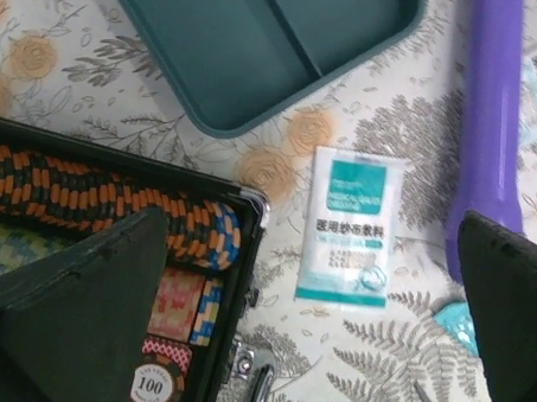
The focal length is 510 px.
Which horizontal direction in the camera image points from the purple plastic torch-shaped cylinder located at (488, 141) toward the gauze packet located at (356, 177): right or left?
left
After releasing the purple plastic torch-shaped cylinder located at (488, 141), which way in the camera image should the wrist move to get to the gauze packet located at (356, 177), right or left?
left
